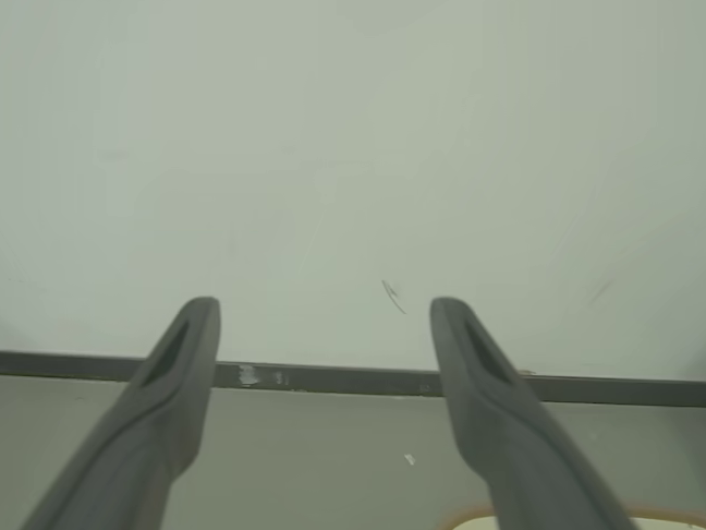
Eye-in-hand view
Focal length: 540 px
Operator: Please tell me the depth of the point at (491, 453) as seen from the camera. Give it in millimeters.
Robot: 85 mm
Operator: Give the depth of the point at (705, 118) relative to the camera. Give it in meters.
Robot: 0.520 m
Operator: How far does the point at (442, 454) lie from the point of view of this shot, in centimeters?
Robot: 66.3 cm
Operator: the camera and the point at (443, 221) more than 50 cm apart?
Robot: yes
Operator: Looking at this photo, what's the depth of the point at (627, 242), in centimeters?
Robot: 60.3 cm
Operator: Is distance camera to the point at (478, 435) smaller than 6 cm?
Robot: no
